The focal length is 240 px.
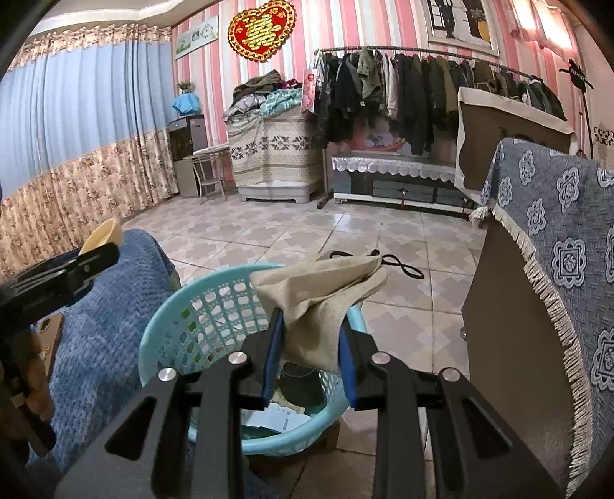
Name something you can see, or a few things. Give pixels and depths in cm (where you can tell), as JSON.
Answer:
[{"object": "basket", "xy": [172, 323], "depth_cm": 26.0}, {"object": "beige face mask", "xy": [322, 303], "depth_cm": 11.9}, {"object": "blue patterned cloth", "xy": [556, 238]}]

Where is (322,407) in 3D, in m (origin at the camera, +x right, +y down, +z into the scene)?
(0.024, 0.262, 0.337)

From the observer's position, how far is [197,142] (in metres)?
2.373

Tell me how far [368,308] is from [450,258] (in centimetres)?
64.7

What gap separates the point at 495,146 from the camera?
3.485ft

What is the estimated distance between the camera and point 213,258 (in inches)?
52.52

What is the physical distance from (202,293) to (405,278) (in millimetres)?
979

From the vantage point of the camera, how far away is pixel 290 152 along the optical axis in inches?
71.50

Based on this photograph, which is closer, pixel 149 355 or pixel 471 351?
pixel 149 355

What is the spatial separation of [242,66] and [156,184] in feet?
5.747

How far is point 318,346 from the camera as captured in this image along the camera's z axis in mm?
114

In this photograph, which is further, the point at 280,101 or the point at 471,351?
the point at 280,101

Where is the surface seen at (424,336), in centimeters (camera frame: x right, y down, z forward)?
(43.0, 31.3, 76.0)

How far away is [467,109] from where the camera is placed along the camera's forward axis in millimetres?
1014

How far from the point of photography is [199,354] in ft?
0.994

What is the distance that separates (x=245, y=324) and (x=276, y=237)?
117.6cm

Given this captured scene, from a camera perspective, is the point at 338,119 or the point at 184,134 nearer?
the point at 338,119

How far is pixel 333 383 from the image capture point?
306 millimetres
